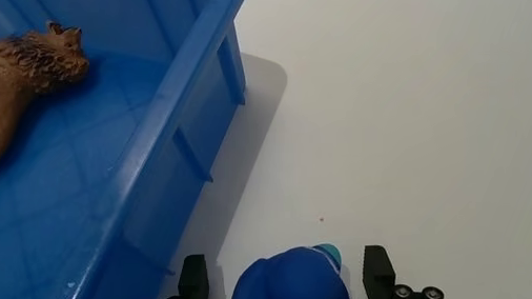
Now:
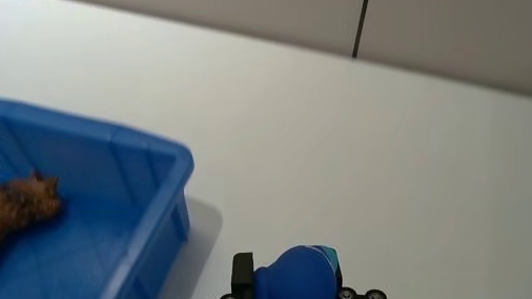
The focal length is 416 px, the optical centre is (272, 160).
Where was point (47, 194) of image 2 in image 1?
[70, 49]
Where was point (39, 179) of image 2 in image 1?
[58, 31]
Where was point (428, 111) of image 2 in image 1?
out of view
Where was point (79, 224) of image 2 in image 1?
[113, 88]
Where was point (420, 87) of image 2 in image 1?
out of view
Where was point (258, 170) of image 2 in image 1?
[329, 16]
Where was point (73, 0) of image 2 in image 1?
out of view
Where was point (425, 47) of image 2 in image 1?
out of view
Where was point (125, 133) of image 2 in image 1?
out of view
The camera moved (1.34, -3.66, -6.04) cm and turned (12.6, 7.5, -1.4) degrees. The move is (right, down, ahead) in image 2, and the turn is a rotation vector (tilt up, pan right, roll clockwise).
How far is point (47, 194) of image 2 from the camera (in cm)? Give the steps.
In image 1: (70, 49)
Lens distortion: small
With the camera's turn undone = (70, 49) rotated by (-12.6, -7.5, 1.4) degrees = (9, 133)
Disparity in y = 133 - 194 = -61 px
Pixels from centre = 133 - 160 = -27 px
Depth = (focal length · move down - pixels from centre · move ahead) / disparity = (416 · (-3.66) - (-27) · (-6.04)) / (-61) = (-1522.56 - 163.08) / (-61) = -1685.64 / (-61) = 27.6 cm
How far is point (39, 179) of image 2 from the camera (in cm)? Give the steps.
In image 1: (58, 31)
Lens distortion: small
With the camera's turn undone = (58, 31) rotated by (-12.6, -7.5, 1.4) degrees = (-2, 114)
Disparity in y = 114 - 179 = -65 px
Pixels from centre = 114 - 160 = -46 px
Depth = (focal length · move down - pixels from centre · move ahead) / disparity = (416 · (-3.66) - (-46) · (-6.04)) / (-65) = (-1522.56 - 277.84) / (-65) = -1800.4 / (-65) = 27.7 cm
